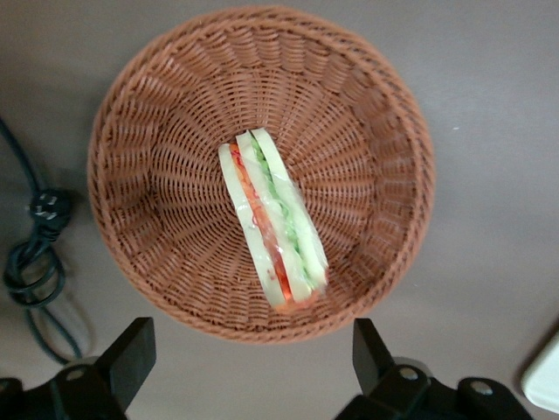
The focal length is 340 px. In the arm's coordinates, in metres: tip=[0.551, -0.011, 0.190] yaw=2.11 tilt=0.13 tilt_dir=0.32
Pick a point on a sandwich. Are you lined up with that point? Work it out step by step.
Sandwich: at (272, 219)
Going straight down, the gripper lands at: (268, 248)
Offset right in the picture ~ 0.004 m
Offset up in the picture ~ 0.018 m
Picture right, in the arm's axes = (cos(yaw), sin(yaw)) = (cos(2.11), sin(2.11)) = (-0.513, 0.858)
Picture up, in the arm's axes = (-sin(yaw), cos(yaw)) = (-0.858, -0.513)
Move = offset right * picture right + offset up * picture up = 0.004 * (-0.513, 0.858) + 0.018 * (-0.858, -0.513) = (-0.017, -0.006) m
New position = tip + move = (0.551, -0.011) + (-0.017, -0.006) = (0.534, -0.017) m
Length of the move = sqrt((-0.017)**2 + (-0.006)**2) = 0.018 m
Lined up (within 0.02 m)? 0.018 < 0.02, so yes
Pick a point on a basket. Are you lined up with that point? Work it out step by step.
Basket: at (157, 114)
Going straight down, the gripper lands at: (268, 248)
Offset right in the picture ~ -0.101 m
Offset up in the picture ~ 0.096 m
Picture right, in the arm's axes = (cos(yaw), sin(yaw)) = (cos(2.11), sin(2.11)) = (-0.513, 0.858)
Picture up, in the arm's axes = (-sin(yaw), cos(yaw)) = (-0.858, -0.513)
Move = offset right * picture right + offset up * picture up = -0.101 * (-0.513, 0.858) + 0.096 * (-0.858, -0.513) = (-0.031, -0.136) m
New position = tip + move = (0.551, -0.011) + (-0.031, -0.136) = (0.520, -0.147) m
Length of the move = sqrt((-0.031)**2 + (-0.136)**2) = 0.139 m
Lined up (within 0.02 m)? 0.139 >= 0.02, so no
